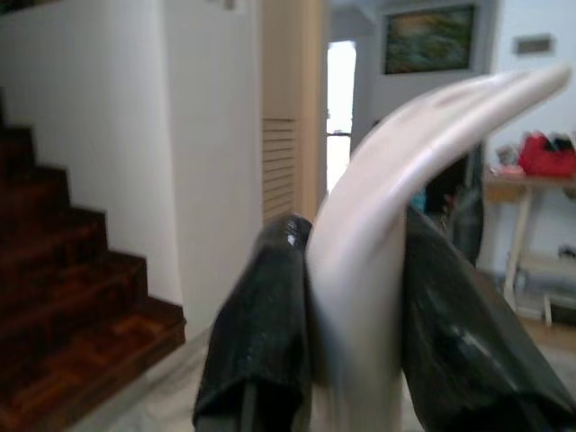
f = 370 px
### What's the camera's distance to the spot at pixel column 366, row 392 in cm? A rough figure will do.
The spot at pixel column 366, row 392 sits about 7 centimeters away.

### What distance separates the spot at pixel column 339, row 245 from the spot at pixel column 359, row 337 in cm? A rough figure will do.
Close to 2 centimeters.

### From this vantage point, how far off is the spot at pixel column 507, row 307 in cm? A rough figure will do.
That's 6 centimeters.

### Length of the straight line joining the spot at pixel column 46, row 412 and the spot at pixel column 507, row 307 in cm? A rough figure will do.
Straight line: 109 centimeters.

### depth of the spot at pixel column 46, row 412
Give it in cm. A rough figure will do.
Around 85 centimeters.

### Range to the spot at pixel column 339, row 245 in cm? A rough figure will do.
I'd say 6 centimeters.

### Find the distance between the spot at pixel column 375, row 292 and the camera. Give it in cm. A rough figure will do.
6 centimeters, roughly.

